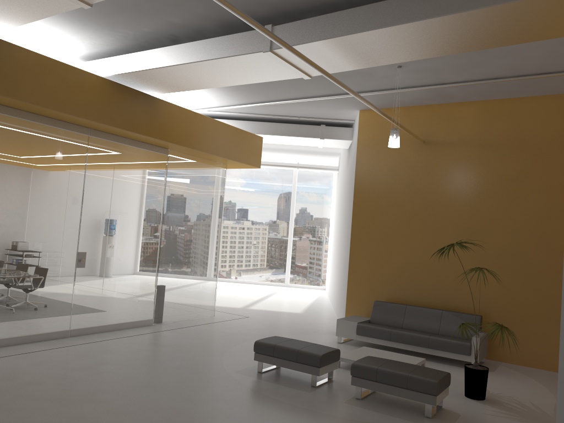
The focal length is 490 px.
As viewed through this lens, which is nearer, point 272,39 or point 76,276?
point 272,39

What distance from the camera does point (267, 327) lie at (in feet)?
31.7

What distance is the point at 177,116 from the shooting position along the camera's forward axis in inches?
341

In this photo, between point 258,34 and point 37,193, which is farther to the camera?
point 37,193

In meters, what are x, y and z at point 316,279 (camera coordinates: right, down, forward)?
(1.26, 2.48, 17.83)

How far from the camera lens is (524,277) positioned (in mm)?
8092

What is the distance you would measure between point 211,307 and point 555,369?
642 cm

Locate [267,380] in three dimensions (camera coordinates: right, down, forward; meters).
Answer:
(-0.18, 2.12, 6.12)

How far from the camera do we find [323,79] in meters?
8.21

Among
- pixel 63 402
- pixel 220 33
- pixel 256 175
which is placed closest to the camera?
pixel 63 402

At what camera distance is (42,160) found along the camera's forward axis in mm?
7118

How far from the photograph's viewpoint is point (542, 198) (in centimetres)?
805

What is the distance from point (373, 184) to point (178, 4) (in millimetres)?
5234

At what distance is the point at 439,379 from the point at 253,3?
4.73 meters

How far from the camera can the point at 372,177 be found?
9694mm

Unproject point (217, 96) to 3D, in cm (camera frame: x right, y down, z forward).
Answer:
(-129, -230, 974)

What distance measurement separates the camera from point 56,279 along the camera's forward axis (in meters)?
7.37

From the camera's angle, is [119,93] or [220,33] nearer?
[220,33]

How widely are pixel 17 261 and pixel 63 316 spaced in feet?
3.83

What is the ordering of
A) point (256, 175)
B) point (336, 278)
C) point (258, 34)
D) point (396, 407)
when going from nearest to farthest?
point (396, 407)
point (258, 34)
point (336, 278)
point (256, 175)

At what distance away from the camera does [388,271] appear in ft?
30.7

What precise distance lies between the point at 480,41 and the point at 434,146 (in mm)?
3922

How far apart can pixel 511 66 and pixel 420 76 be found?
1308 millimetres
